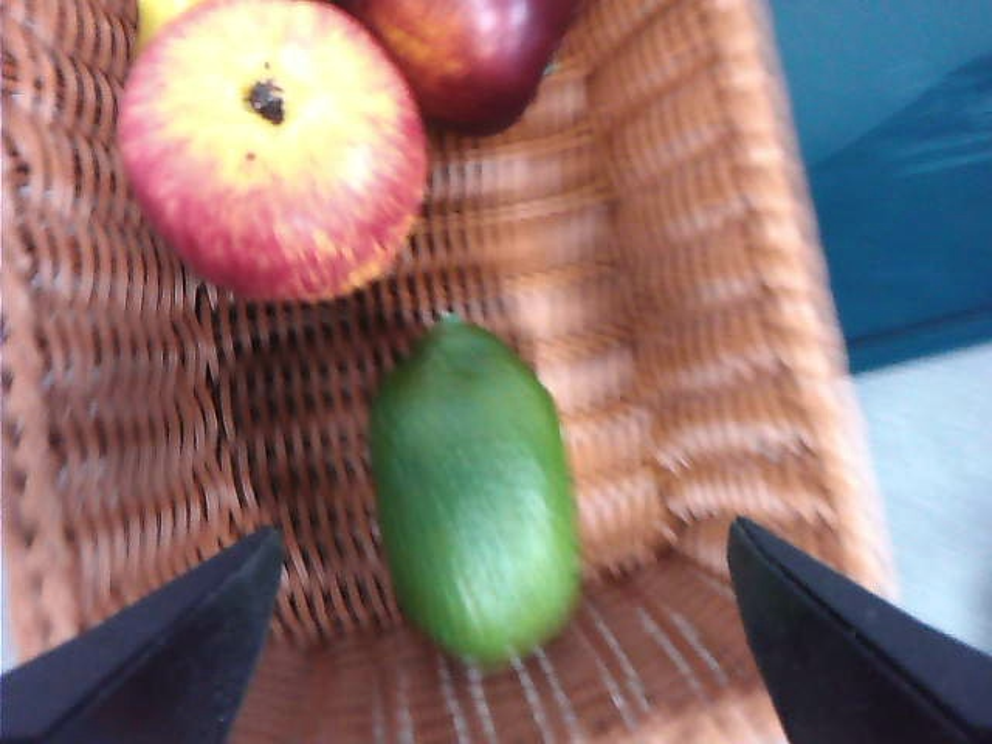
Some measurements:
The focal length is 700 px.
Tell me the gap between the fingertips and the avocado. ~1.6 in
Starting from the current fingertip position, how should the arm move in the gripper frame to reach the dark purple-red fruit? left by 0.4 in, then up by 3.3 in, then forward by 3.6 in
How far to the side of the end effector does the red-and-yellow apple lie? left by 2.0 in
